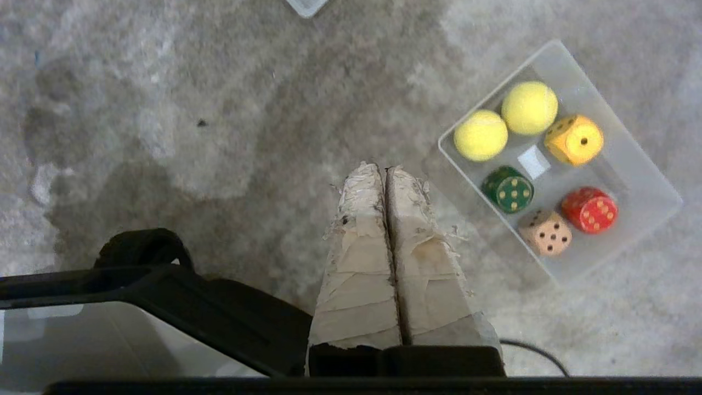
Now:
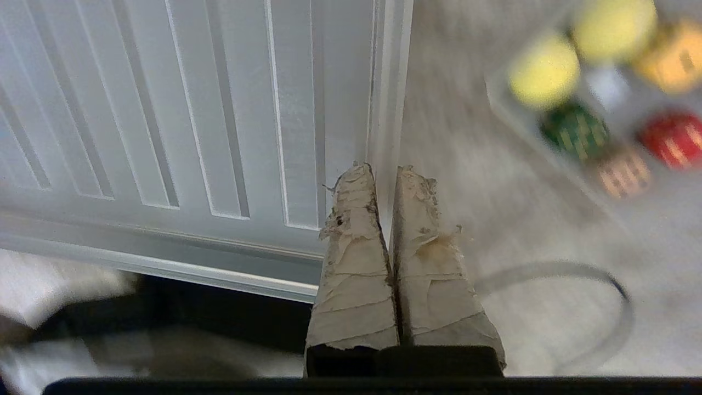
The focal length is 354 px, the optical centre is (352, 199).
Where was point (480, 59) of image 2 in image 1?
[434, 123]
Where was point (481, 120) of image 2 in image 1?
[434, 173]
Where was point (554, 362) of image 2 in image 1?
out of view
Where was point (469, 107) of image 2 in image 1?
[424, 160]
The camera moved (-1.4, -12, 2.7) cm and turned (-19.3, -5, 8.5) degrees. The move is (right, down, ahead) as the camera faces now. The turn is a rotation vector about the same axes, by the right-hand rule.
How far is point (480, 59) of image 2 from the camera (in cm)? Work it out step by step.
Match in image 1: (434, 123)
Lens distortion: small
Corrected for the turn = (434, 123) rotated by (19.3, 5, -8.5) degrees = (459, -38)
Parallax in y = -38 − 59 = -97 px
Pixels from centre = -38 − 199 = -237 px
Depth = (focal length × move down − pixels from centre × move ahead) ÷ parallax = (354 × (-12) − (-237) × 2.7) ÷ (-97) = (-4248 − (-639.9)) ÷ (-97) = -3608.1 ÷ (-97) = 37.2 cm
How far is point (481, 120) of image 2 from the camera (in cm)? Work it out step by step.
Match in image 1: (434, 173)
Lens distortion: small
Corrected for the turn = (434, 173) rotated by (19.3, 5, -8.5) degrees = (462, 27)
Parallax in y = 27 − 120 = -93 px
Pixels from centre = 27 − 199 = -172 px
Depth = (focal length × move down − pixels from centre × move ahead) ÷ parallax = (354 × (-12) − (-172) × 2.7) ÷ (-93) = (-4248 − (-464.4)) ÷ (-93) = -3783.6 ÷ (-93) = 40.7 cm
